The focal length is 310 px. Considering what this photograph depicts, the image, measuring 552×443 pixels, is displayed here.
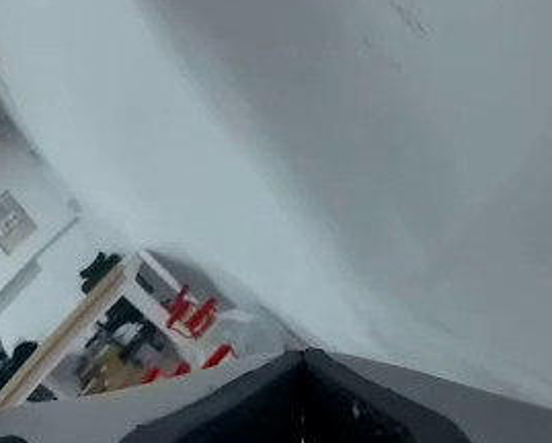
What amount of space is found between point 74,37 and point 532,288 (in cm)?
78.8

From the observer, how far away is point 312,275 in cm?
53.2

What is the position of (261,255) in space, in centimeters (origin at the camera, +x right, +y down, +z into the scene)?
(-2.8, 6.6, 60.7)

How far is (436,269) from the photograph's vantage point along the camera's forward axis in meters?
0.326

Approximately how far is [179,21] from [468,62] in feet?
0.965

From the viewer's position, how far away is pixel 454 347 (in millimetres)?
415

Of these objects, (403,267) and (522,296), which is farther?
(403,267)

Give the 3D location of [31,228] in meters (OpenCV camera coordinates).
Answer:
(-2.393, 0.100, 2.661)

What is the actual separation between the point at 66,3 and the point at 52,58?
24.6 cm

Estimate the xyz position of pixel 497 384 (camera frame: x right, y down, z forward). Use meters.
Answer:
(0.357, 0.276, 0.411)

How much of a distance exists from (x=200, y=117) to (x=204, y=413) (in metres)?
0.392

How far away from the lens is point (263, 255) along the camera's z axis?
60.0 centimetres

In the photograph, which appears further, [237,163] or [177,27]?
[237,163]

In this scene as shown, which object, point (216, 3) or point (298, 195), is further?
point (298, 195)

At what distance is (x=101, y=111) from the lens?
605 mm

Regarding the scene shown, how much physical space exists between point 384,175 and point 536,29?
17.6 centimetres

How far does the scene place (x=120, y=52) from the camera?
419mm

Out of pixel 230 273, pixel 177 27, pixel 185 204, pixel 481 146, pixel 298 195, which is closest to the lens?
pixel 481 146

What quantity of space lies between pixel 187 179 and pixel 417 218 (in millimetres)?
418

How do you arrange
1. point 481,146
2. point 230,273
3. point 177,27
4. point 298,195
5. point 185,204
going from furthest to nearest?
point 230,273 > point 185,204 > point 298,195 > point 177,27 > point 481,146

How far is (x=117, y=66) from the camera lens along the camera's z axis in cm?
44.9

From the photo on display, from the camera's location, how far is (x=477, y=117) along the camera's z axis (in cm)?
18.7

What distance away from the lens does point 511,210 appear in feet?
0.707
